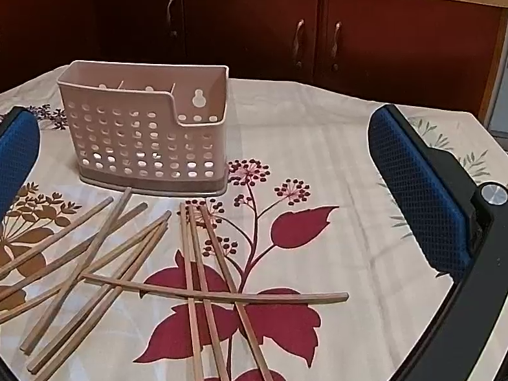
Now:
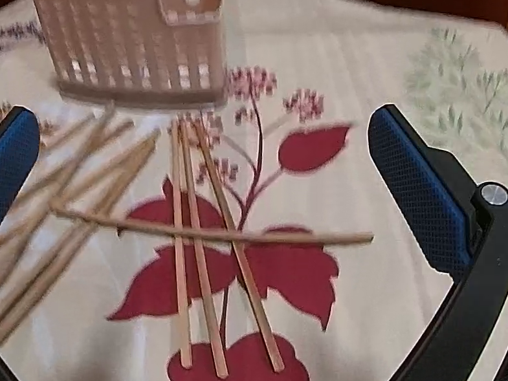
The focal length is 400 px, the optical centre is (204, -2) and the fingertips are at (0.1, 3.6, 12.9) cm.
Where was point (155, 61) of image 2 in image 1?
[167, 155]
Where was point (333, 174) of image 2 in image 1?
[316, 248]
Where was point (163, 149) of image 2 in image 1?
[174, 227]
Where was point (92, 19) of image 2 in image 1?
[114, 119]
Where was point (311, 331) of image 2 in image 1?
[298, 368]
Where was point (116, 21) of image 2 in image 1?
[135, 122]
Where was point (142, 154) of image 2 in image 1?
[156, 232]
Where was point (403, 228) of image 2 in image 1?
[374, 288]
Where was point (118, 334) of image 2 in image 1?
[143, 373]
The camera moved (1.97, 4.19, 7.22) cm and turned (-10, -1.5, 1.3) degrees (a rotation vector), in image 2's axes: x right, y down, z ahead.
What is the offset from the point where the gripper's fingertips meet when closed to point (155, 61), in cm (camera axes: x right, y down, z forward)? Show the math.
Match in image 1: (167, 155)
Lens distortion: too large to triangulate
Depth: about 36.8 cm
Right of the camera = (x - centre x) * depth / focal length = (155 - 204) * 36.8 / 400 = -4.5 cm
Down from the camera = (y - centre y) * depth / focal length = (61 - (-2)) * 36.8 / 400 = 5.8 cm
Offset = (right, down, depth) - fingertips = (-4.5, 5.8, 36.8) - (0.1, 3.6, 12.9) = (-4.6, 2.2, 23.9) cm
Would closing now pinch that exact spot? no
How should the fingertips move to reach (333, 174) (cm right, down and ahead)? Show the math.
Match in image 1: (316, 248)
Lens distortion: too large to triangulate
Depth: about 30.0 cm
Right of the camera: about 10.8 cm
Down from the camera: about 14.8 cm
Offset = (right, down, depth) - fingertips = (10.8, 14.8, 30.0) - (0.1, 3.6, 12.9) = (10.7, 11.2, 17.1) cm
Would closing now pinch that exact spot? no
